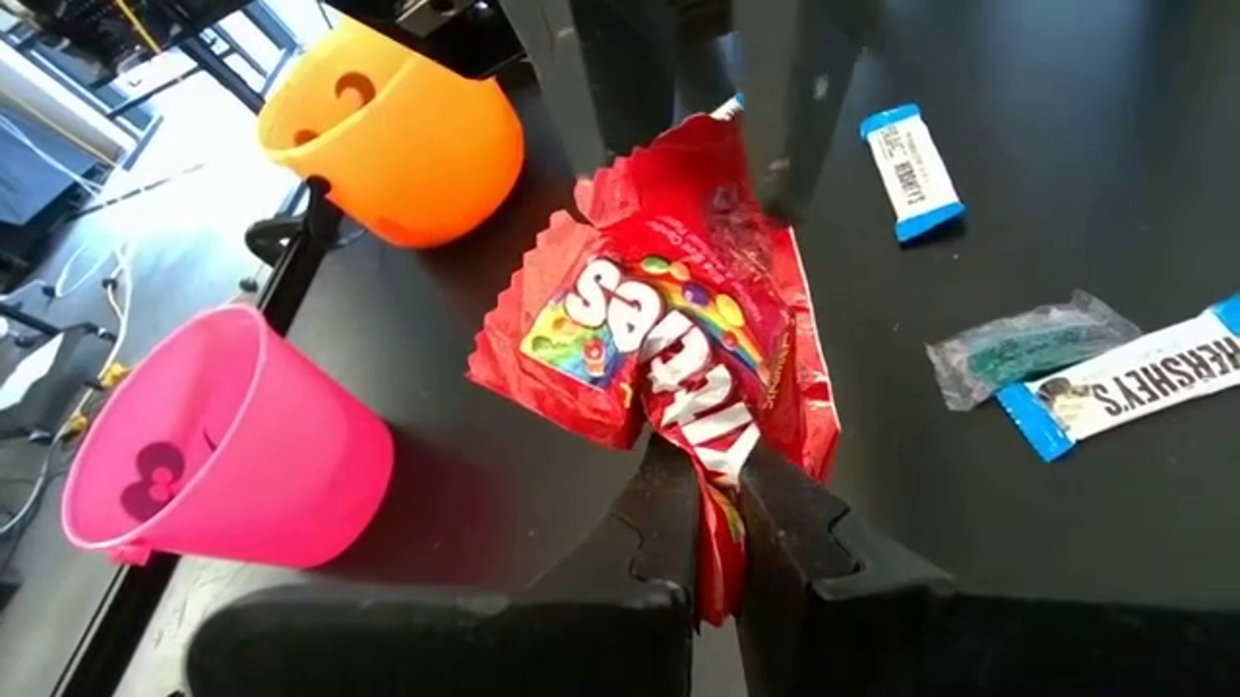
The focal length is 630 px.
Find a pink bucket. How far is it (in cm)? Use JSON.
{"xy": [235, 463], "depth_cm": 30.8}
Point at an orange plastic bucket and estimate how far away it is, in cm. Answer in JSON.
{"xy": [380, 124], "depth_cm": 39.8}
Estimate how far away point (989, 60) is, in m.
0.365
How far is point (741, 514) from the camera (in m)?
0.085
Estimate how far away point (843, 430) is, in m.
0.292
